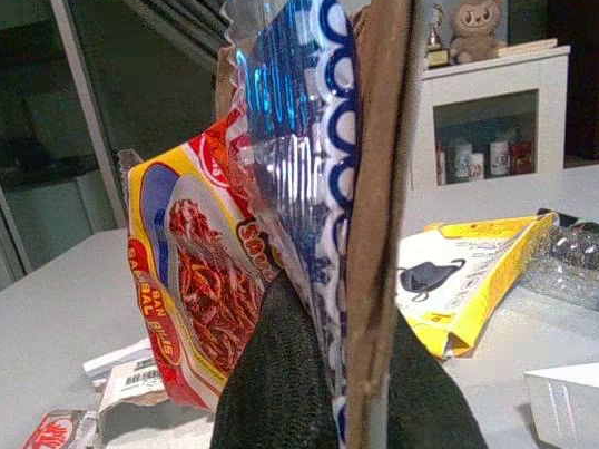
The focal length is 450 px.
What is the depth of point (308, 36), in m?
0.067
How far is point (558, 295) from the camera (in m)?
0.340
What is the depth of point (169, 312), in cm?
16.1
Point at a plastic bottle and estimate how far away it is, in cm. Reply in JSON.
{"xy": [587, 269], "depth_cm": 32.6}
